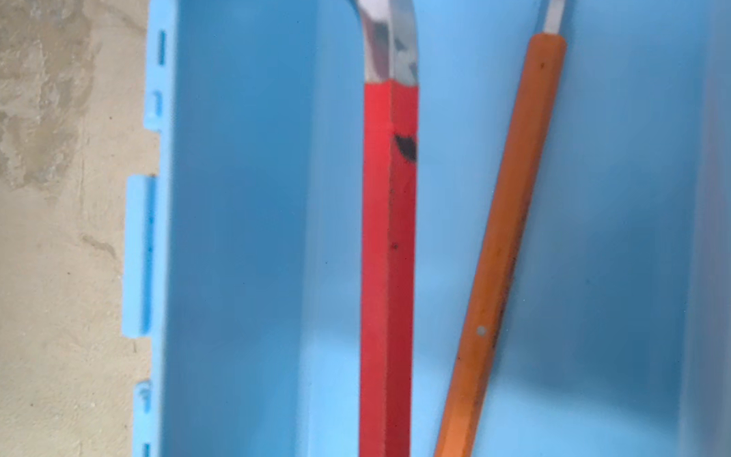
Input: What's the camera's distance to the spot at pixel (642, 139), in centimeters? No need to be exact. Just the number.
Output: 14
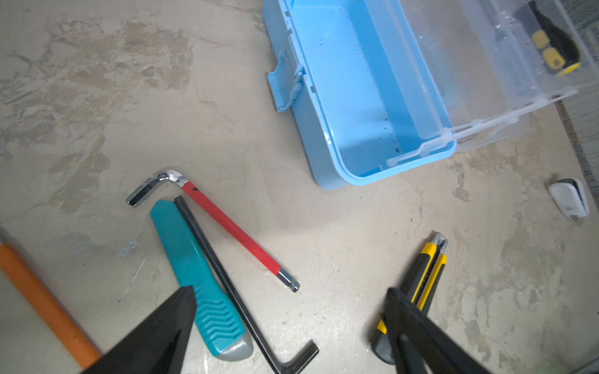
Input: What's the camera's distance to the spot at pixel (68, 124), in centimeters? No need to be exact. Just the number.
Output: 21
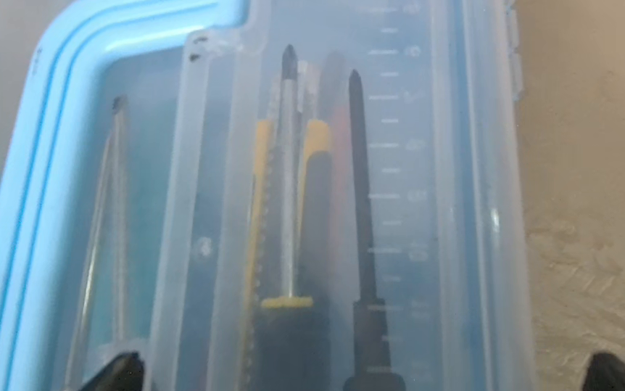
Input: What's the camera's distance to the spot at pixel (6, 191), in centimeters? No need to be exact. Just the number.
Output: 12
